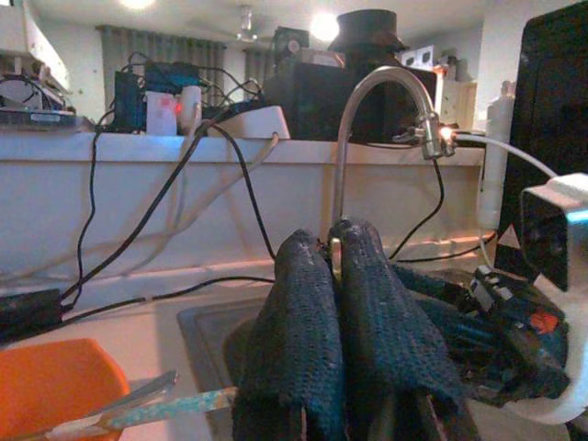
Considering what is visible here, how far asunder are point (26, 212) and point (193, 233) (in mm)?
204

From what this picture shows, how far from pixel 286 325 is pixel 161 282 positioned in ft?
1.709

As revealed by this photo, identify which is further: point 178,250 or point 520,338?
point 178,250

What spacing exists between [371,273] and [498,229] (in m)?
0.705

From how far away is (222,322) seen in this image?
0.484 metres

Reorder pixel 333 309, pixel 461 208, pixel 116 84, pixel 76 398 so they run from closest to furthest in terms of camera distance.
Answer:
pixel 333 309
pixel 76 398
pixel 116 84
pixel 461 208

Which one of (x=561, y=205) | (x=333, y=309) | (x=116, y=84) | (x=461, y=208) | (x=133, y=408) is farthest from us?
(x=461, y=208)

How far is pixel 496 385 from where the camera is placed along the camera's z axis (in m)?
0.180

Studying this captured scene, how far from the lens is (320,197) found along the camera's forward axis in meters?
0.621

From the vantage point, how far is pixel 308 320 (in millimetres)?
64

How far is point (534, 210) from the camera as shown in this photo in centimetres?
19.4

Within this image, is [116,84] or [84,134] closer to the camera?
[84,134]

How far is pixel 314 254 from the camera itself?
0.274ft

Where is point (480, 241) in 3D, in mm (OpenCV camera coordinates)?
(365, 38, 735)

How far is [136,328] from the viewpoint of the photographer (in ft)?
1.507

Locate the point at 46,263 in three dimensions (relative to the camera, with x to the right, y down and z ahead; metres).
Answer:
(-0.319, 0.052, 0.471)

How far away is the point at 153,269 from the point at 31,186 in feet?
0.607

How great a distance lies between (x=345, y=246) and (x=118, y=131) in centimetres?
49.4

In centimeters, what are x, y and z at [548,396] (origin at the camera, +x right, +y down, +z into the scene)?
(11.7, 8.1, 17.3)

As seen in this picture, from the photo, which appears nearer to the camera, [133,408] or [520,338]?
[520,338]

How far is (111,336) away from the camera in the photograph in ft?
1.438

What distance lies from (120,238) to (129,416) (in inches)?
13.28

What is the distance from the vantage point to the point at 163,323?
47.2 cm
